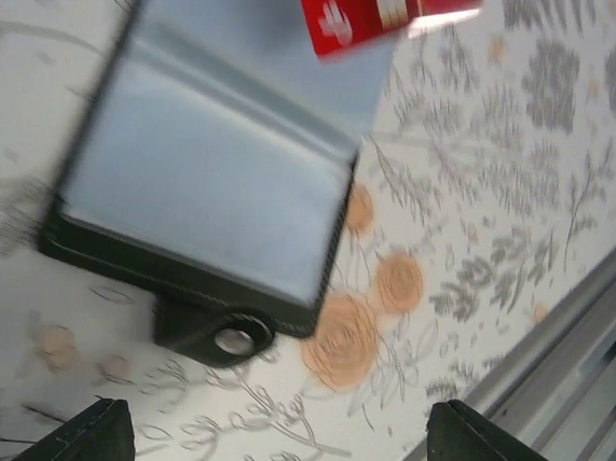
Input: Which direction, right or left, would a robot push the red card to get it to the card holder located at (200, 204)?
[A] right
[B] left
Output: [B] left
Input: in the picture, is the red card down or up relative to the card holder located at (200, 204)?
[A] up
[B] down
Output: [A] up
